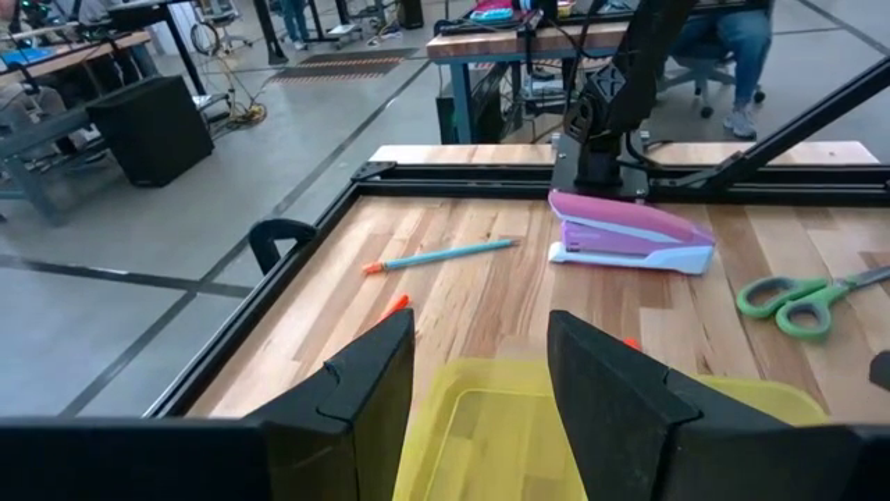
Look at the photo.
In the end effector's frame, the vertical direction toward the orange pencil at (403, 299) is down.
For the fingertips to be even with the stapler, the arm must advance 36.0 cm.
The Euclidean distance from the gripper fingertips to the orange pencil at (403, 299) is 40.4 cm.
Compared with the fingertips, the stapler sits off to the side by 17.0 cm to the right.
